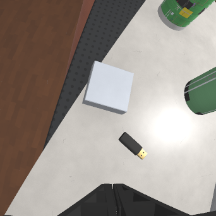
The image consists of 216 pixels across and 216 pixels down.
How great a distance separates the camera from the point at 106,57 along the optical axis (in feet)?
1.00

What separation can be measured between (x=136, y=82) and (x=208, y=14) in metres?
0.30

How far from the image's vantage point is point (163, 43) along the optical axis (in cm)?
34.5

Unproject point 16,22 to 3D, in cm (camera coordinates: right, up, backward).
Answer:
(-60.9, 58.0, -115.6)

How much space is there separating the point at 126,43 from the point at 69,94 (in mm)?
132

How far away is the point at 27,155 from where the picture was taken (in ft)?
3.32

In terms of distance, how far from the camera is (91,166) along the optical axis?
26.2 centimetres

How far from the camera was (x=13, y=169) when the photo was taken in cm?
97.3

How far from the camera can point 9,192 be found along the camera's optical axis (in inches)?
36.84

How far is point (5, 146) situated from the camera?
38.90 inches

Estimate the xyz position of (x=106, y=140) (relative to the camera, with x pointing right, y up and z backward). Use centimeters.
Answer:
(-0.2, -4.5, -27.6)

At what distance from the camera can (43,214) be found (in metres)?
0.23

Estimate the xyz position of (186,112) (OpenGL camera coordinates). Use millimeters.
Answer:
(136, -8, -327)

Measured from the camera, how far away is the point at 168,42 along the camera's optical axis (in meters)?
0.35
